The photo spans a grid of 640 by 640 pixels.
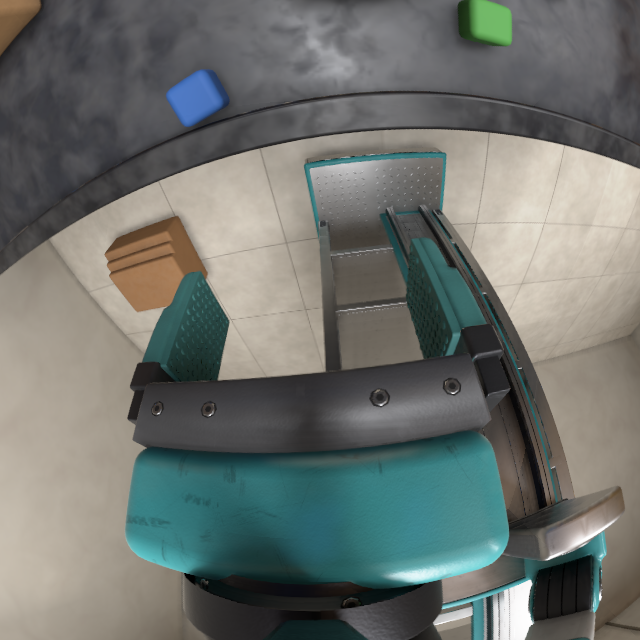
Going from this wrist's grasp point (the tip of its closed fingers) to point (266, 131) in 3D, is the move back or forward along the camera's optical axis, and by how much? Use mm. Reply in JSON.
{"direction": "forward", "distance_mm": 85}

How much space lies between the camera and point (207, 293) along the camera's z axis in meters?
0.125

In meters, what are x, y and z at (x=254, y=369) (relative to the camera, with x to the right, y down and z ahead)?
(-0.547, 0.414, 2.268)

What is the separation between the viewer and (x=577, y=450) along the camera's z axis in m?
1.734

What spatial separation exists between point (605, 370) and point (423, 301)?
4.078 meters

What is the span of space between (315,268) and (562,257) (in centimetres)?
169.8

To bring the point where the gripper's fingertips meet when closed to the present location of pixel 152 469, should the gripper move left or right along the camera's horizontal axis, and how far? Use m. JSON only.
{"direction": "left", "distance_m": 0.037}

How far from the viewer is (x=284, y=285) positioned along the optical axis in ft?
5.140

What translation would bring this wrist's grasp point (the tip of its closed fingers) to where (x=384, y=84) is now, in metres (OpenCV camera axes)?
(0.066, -0.202, 0.060)

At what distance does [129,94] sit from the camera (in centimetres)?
16.9

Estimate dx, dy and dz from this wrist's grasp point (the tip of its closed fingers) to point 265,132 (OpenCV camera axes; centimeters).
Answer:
(-4.5, -15.7, 8.5)

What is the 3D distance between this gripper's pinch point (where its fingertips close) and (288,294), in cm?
150.8

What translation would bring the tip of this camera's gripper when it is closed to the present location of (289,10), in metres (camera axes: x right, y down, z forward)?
(-0.021, -0.249, 0.002)

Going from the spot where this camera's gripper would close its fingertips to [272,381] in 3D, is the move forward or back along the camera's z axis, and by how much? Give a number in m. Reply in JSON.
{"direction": "back", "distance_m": 0.061}

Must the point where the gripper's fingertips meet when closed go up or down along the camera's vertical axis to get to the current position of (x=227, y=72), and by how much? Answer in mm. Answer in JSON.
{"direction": "up", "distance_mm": 210}

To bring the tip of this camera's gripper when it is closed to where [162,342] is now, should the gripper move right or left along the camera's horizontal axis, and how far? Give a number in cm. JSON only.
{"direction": "left", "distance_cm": 5.3}

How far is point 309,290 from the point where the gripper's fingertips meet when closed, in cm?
148.2

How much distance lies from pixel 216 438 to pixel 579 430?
3.447 m

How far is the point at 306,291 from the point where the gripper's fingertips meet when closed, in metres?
1.487

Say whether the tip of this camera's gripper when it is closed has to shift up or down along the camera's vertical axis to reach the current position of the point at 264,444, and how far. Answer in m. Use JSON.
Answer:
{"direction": "down", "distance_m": 0.045}
